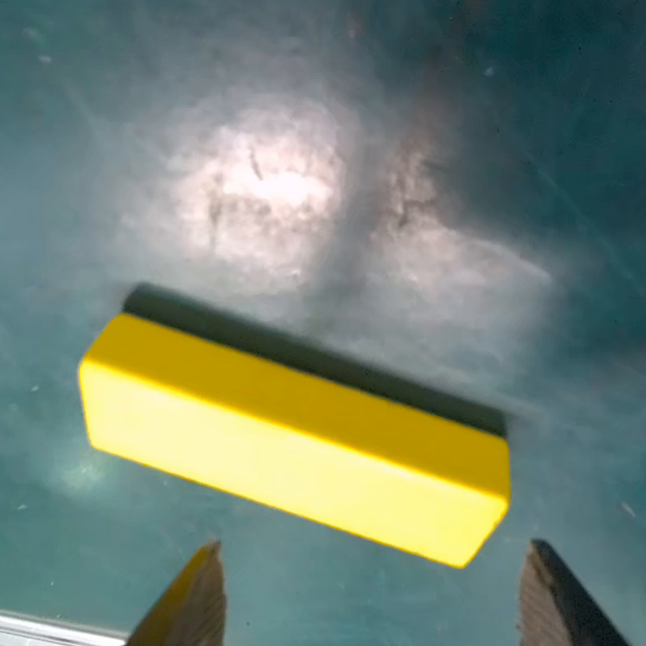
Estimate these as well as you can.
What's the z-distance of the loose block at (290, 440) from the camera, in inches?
4.2 inches
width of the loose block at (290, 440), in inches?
1.2 inches
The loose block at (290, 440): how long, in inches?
3.5 inches
